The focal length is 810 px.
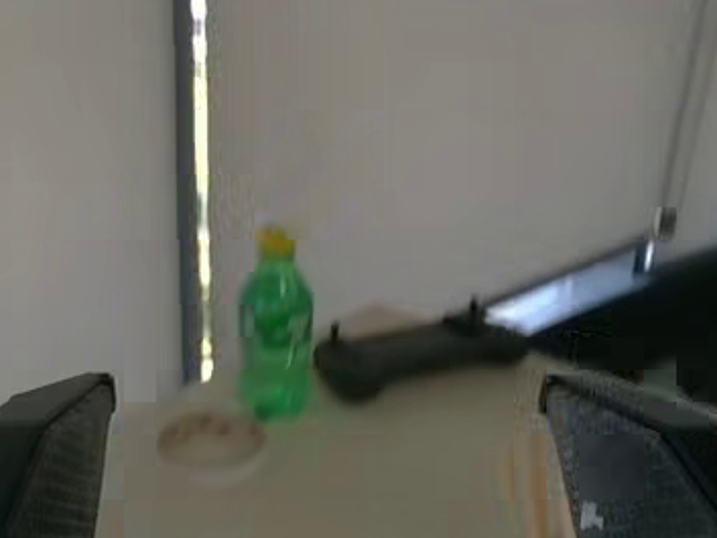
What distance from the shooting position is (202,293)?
39.58 inches

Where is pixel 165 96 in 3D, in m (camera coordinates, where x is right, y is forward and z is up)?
(-0.215, 0.890, 0.192)

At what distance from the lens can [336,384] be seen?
2.394 ft

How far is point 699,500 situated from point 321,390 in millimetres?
687

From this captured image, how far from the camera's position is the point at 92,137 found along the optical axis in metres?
0.833

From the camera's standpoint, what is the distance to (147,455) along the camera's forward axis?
615 mm

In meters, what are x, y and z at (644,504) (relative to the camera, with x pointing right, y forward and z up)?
(0.029, 0.082, -0.024)

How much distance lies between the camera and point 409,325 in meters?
0.829

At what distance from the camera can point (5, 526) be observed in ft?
0.201

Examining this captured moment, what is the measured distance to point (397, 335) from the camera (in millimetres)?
803

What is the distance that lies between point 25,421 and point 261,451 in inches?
23.12

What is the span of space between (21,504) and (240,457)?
0.566 m

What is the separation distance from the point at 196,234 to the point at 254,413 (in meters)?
0.343

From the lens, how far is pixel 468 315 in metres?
0.848

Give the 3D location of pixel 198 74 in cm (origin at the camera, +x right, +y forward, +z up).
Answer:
(-18.0, 90.1, 21.8)

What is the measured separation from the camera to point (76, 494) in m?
0.081
